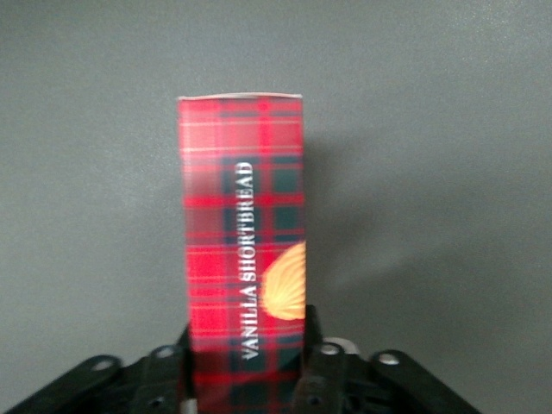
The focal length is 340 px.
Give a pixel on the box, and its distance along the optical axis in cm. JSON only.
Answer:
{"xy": [243, 250], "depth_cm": 11.6}

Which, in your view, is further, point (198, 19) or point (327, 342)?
point (198, 19)

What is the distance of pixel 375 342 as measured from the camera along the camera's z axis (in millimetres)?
217

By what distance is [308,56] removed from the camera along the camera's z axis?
0.201 m

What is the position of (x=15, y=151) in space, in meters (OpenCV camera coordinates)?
(-0.167, -0.038, 0.212)

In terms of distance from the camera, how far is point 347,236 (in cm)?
21.1

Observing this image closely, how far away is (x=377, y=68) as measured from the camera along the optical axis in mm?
201

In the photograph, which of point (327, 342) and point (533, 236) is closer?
point (327, 342)

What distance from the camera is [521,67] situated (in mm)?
199

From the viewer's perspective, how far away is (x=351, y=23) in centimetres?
19.9

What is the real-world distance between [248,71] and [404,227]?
13.6 cm

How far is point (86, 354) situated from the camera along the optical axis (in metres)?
0.223

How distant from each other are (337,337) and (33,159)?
22.6 centimetres

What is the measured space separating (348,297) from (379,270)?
0.086ft

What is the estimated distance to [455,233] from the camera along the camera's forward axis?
20.9 centimetres

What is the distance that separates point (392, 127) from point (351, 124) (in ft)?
0.081

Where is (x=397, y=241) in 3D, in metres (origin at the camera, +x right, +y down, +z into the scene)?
(0.075, 0.019, 0.210)

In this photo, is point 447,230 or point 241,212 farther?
point 447,230
